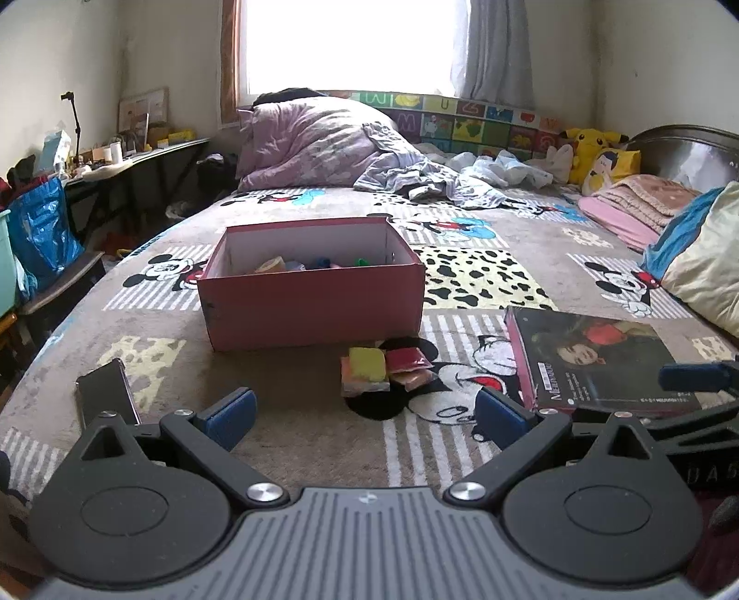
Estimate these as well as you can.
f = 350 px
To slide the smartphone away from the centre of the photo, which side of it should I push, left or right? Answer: right
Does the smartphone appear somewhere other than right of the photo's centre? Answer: yes
